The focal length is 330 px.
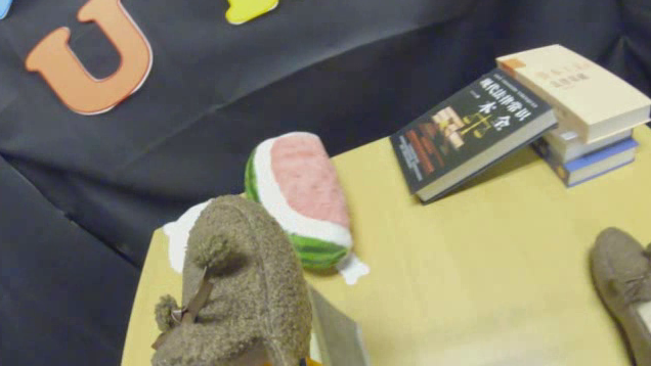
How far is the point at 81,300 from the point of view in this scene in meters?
0.72

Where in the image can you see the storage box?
[343, 344]

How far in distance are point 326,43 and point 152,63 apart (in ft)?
1.28

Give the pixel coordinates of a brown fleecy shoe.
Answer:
[235,298]

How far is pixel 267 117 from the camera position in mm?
750

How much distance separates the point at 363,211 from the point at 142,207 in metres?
0.66

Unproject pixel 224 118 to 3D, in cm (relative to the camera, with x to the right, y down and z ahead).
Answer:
(-23.3, -17.9, 73.7)

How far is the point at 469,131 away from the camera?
19.46 inches

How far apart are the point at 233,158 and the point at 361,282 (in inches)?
19.96

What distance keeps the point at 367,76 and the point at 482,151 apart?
371mm

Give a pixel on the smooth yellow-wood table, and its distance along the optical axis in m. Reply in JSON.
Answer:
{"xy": [491, 323], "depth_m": 0.326}

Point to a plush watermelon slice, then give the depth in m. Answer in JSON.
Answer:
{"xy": [302, 198], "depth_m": 0.460}

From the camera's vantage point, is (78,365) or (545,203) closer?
(545,203)

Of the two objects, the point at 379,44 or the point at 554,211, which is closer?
the point at 554,211

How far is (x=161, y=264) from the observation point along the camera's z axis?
69.1 cm

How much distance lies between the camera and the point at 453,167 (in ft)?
1.57

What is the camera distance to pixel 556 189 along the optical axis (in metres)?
0.43

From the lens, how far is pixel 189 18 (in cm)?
58.2

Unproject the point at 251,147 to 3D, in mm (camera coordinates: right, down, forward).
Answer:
(-180, -102, 794)

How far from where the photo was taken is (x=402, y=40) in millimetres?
667

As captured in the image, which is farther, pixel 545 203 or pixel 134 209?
pixel 134 209
